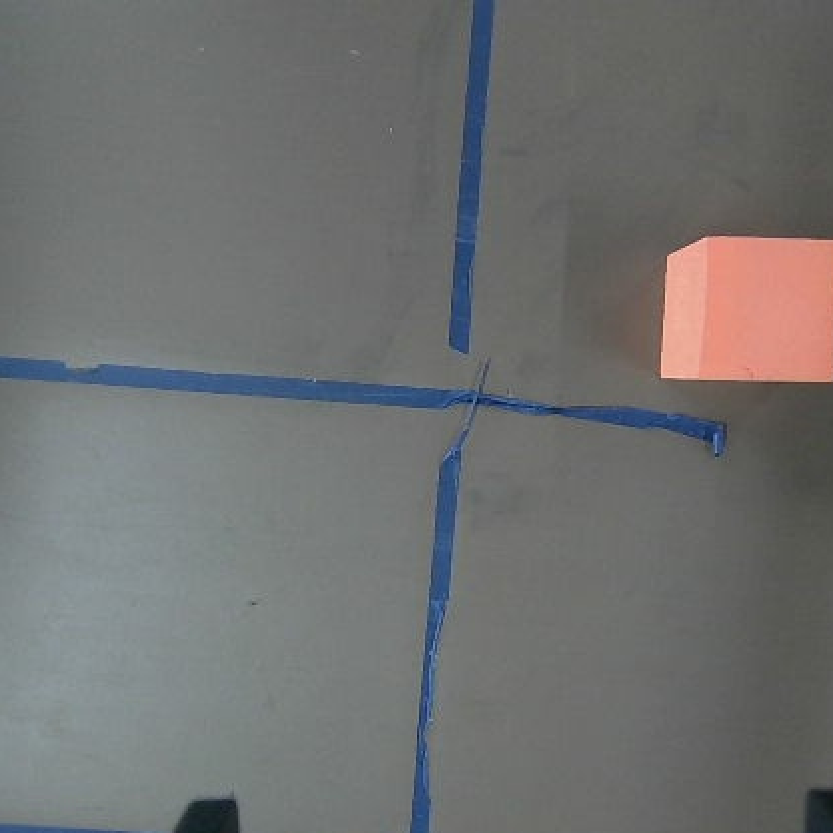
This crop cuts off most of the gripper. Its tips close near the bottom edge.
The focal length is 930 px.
Question: How far do the fingertips need to slide left or right to match up with the orange block? Use a full sentence.
Answer: With respect to the gripper tips, the lateral displacement of the orange block is 4.5 in right.

Question: How far forward along the tool axis does the orange block sit relative to the gripper's fingertips? Use a full sentence.
Answer: The approach-axis offset between the TCP and the orange block is 9.8 in.

Question: In the camera's picture, would you move the gripper up or down to point at the orange block? Use a full sentence.
Answer: In the wrist camera frame, the gripper points at the orange block by going up.

